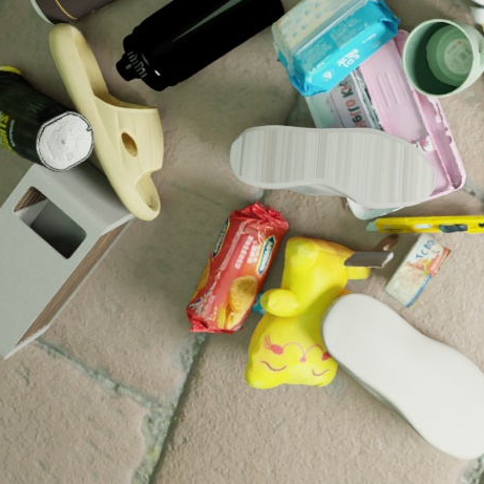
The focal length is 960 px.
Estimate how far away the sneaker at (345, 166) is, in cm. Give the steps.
Edges: (232, 143), (436, 181)
Physical size across the line of sight ≈ 24.3 cm
Apparent size = √((436 - 232)² + (181 - 143)²) = 208 px
Distance from the camera = focal length · physical size / apparent size = 960 · 24.3 / 208 = 112.2 cm
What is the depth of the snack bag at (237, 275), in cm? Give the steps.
Edges: (265, 205), (208, 333)
Physical size across the line of sight ≈ 17.2 cm
Apparent size = √((265 - 208)² + (333 - 205)²) = 140 px
Distance from the camera = focal length · physical size / apparent size = 960 · 17.2 / 140 = 117.9 cm
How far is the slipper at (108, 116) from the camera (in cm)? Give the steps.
Edges: (68, 24), (153, 220)
Physical size across the line of sight ≈ 25.7 cm
Apparent size = √((153 - 68)² + (220 - 24)²) = 214 px
Distance from the camera = focal length · physical size / apparent size = 960 · 25.7 / 214 = 115.3 cm
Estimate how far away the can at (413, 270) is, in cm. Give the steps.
Edges: (436, 240), (396, 300)
Physical size across the line of sight ≈ 8.5 cm
Apparent size = √((436 - 396)² + (300 - 240)²) = 72 px
Distance from the camera = focal length · physical size / apparent size = 960 · 8.5 / 72 = 113.3 cm
